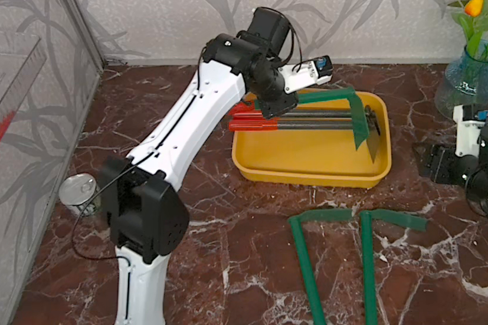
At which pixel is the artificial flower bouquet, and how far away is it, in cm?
(487, 29), 95.8 cm
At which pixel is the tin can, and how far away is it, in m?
(79, 191), 0.919 m
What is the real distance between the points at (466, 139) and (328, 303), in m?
0.401
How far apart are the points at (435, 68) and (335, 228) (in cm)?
57.4
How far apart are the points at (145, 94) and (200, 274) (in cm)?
51.6
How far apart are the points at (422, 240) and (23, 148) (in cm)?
87.1
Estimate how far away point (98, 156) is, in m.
1.045
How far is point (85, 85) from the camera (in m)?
1.225
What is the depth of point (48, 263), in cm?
87.8
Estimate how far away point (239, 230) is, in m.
0.924
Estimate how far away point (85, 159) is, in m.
1.034
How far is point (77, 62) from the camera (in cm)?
118.1
